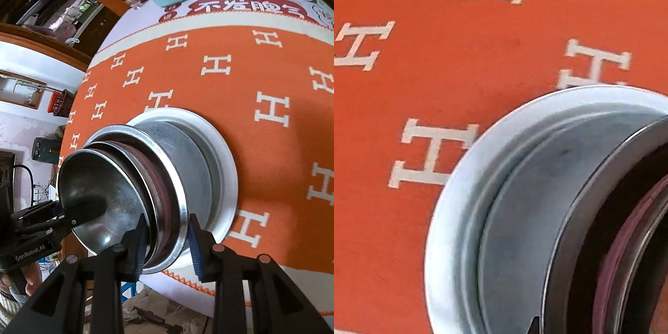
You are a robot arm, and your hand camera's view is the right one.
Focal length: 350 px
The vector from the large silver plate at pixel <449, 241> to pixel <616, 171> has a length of 100 millimeters.
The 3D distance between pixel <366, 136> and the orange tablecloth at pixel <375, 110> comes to 18 millimeters.
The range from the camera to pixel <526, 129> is 194 millimeters.
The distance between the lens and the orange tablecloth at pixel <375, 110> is 216 millimeters.
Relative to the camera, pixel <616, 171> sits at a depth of 104 millimeters.
